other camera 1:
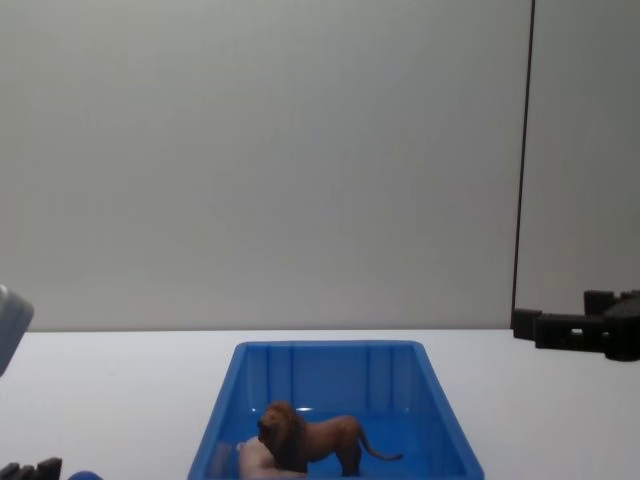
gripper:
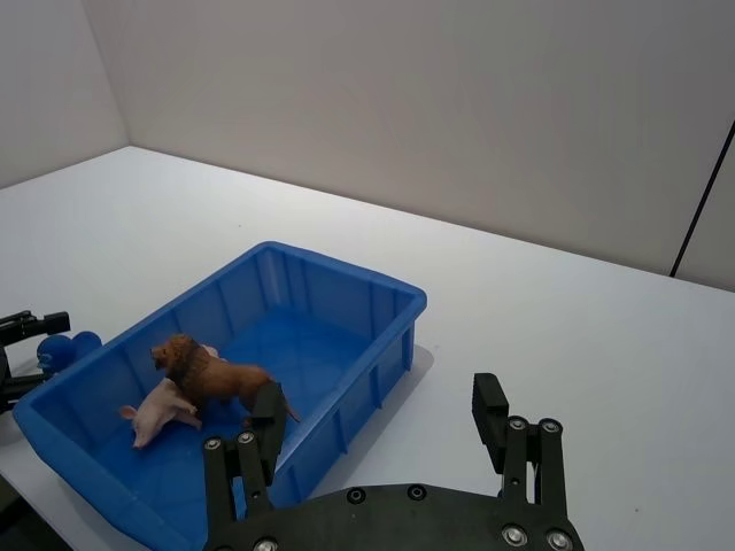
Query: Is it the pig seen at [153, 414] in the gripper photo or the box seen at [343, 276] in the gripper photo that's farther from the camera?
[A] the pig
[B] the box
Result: [B]
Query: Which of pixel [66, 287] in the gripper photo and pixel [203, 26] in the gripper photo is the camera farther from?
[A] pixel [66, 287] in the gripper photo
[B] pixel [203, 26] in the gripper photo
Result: [B]
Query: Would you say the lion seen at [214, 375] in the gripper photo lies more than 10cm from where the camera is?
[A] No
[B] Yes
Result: [B]
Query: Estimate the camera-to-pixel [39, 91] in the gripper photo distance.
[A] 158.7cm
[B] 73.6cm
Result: [B]
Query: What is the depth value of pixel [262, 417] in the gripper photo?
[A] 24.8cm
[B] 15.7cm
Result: [B]
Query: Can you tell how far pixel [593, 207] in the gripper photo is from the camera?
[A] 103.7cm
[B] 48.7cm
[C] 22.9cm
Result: [B]
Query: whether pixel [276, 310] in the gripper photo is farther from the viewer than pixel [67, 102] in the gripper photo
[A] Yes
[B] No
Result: [B]
